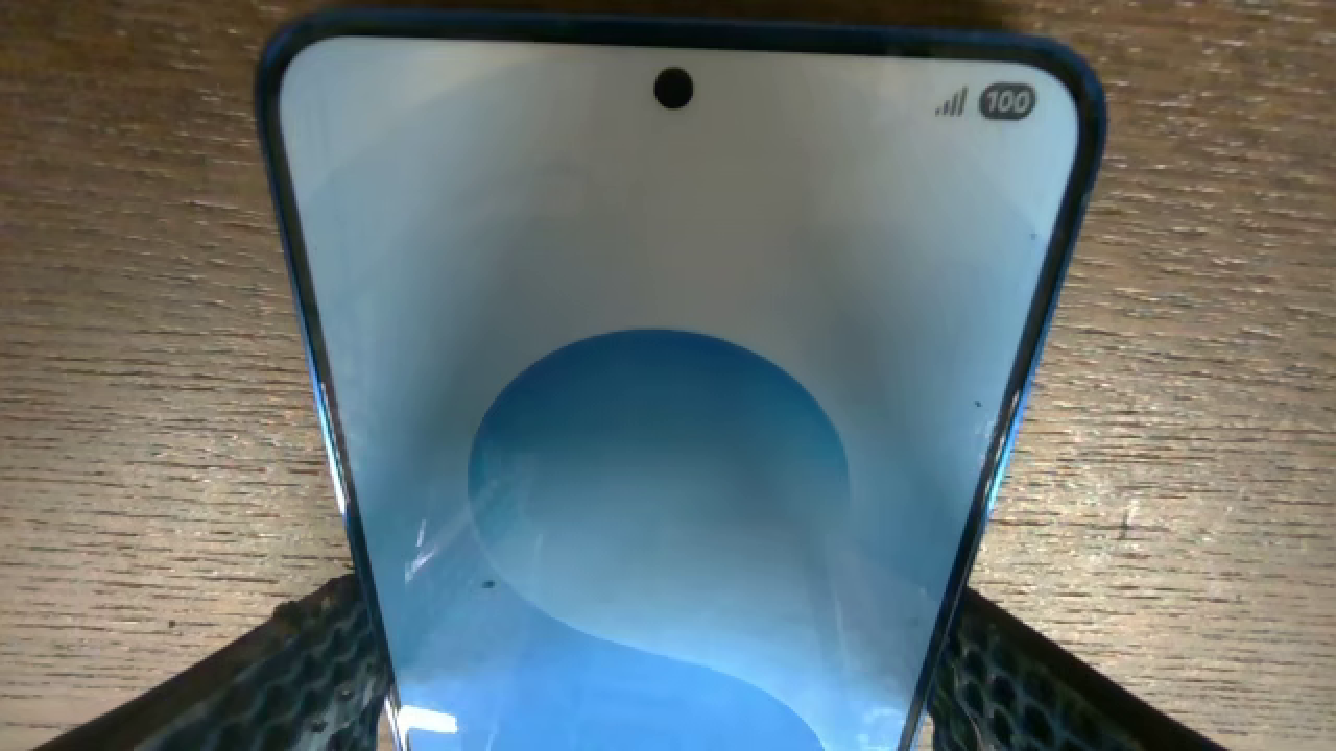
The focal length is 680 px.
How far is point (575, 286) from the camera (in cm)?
6.6
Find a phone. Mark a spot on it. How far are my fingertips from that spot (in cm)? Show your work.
Where the fingertips would meet: at (661, 617), depth ≈ 9.5 cm
Phone: at (669, 313), depth ≈ 6.7 cm
Forward = object depth - fingertip depth = 6.7 - 9.5 = -2.8 cm
Right of the fingertips ≈ 0.1 cm
Down from the fingertips ≈ -4.0 cm
Straight-line distance = sqrt(forward^2 + right^2 + down^2) = sqrt((-2.8)^2 + 0.1^2 + (-4.0)^2) = 4.9 cm
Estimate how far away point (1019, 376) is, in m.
0.069
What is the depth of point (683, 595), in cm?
8.4
